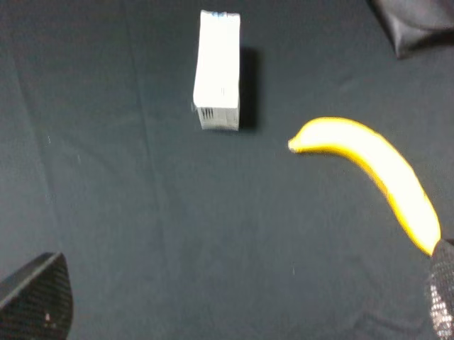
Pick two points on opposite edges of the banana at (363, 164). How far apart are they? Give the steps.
Physical size: about 16.0 cm
Edges: (308, 122), (438, 220)
Size in the image = sqrt((438 - 308)^2 + (220 - 122)^2) = 163 px
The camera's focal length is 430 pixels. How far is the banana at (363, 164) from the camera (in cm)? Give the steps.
Distance from the camera = focal length * physical size / size in the image = 430 * 16.0 / 163 = 42.2 cm
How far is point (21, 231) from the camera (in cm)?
44.8
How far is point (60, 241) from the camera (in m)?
0.445
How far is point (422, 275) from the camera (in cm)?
43.6
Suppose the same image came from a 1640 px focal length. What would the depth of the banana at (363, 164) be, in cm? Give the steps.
Distance from the camera = focal length * physical size / size in the image = 1640 * 16.0 / 163 = 161.0 cm
